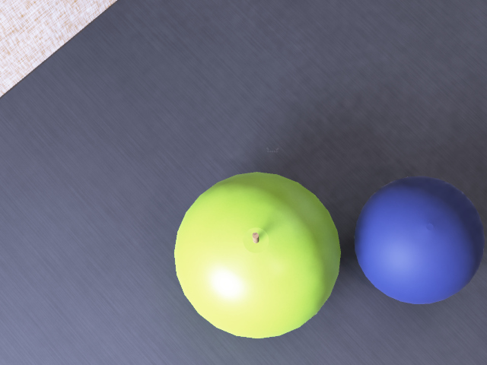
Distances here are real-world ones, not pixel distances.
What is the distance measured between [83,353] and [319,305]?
0.12 m

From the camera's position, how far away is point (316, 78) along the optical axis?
43.1 centimetres

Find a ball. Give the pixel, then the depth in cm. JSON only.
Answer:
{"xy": [419, 239], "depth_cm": 35.2}

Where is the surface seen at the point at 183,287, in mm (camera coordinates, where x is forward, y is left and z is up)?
(366, 26, -45)

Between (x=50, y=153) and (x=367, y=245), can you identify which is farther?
(x=50, y=153)

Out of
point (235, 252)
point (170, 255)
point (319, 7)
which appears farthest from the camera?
point (319, 7)

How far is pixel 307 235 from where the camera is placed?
0.35 m

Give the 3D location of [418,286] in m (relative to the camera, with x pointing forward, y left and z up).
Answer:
(0.358, -0.073, -0.044)

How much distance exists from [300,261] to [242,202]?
3.4 cm

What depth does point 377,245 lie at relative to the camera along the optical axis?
14.21 inches

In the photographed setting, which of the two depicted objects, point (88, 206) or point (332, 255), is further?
point (88, 206)

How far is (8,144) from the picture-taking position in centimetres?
42.7

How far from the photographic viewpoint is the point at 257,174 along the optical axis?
14.45 inches

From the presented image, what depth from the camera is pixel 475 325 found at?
1.303 feet

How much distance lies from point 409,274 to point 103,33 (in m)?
0.20

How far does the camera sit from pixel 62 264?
0.41 meters

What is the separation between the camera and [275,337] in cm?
39.9

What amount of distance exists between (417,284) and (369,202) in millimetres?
42
